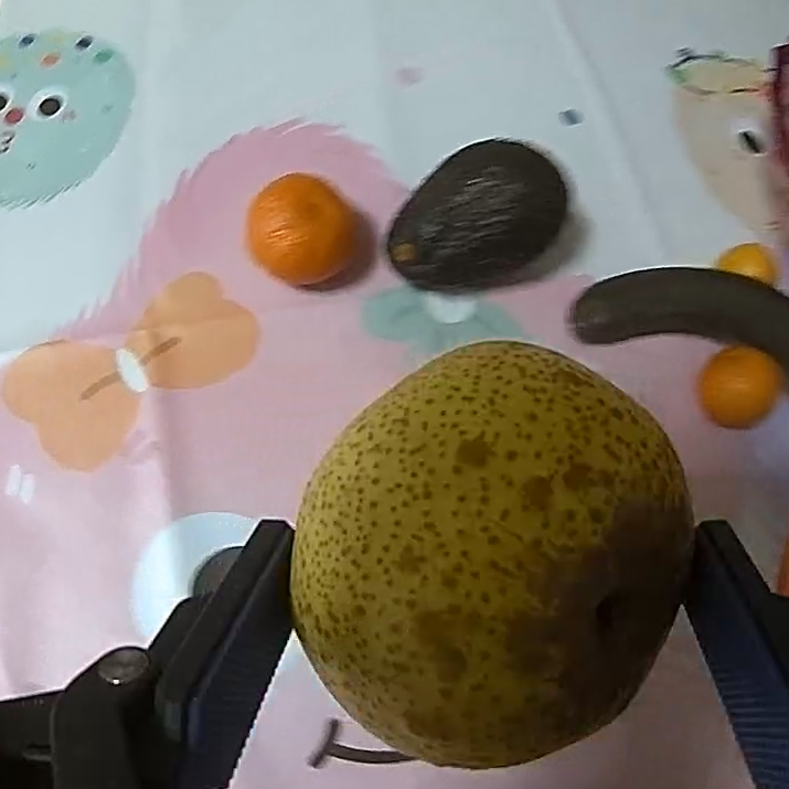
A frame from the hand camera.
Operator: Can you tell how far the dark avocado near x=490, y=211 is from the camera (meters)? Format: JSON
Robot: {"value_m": 0.259}
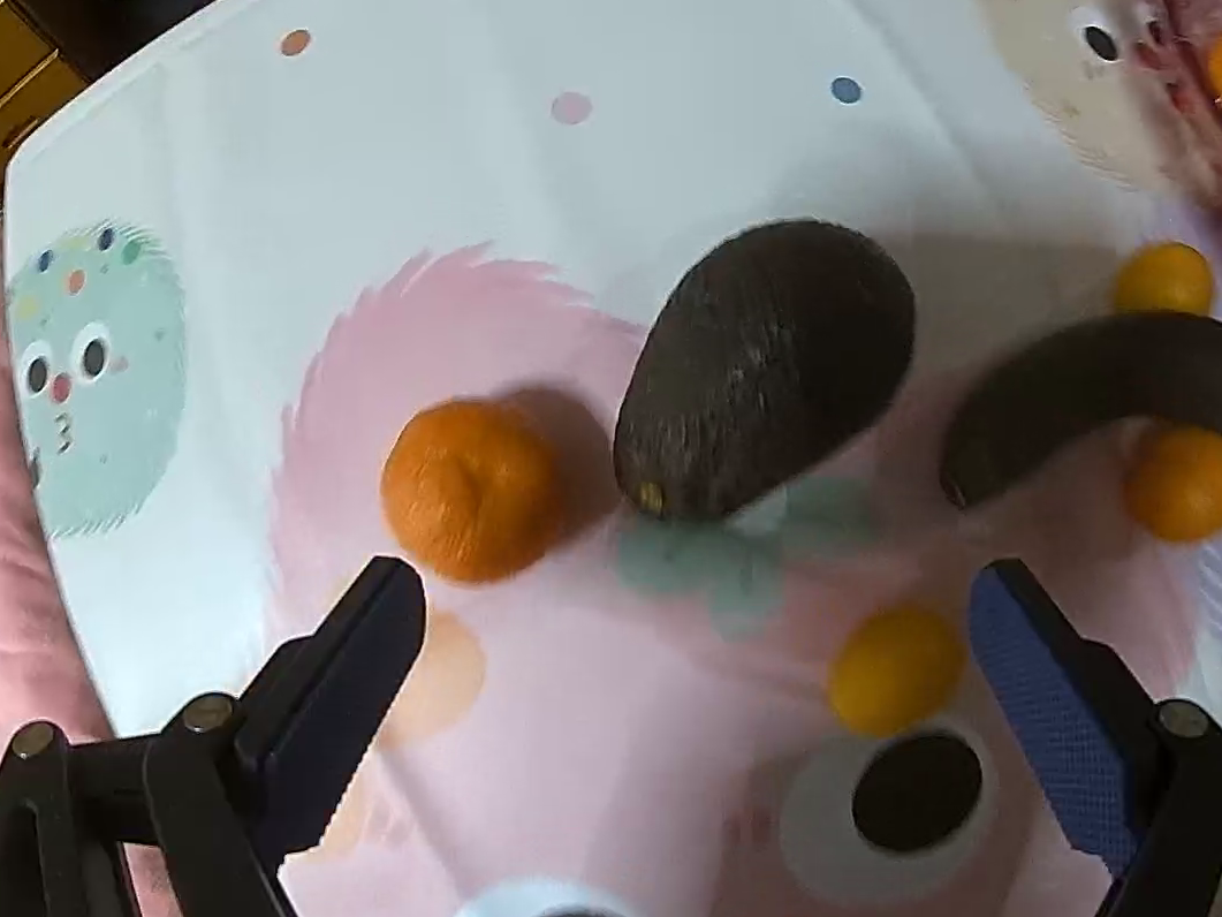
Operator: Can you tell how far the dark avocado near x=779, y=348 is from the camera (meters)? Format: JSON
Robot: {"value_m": 0.144}
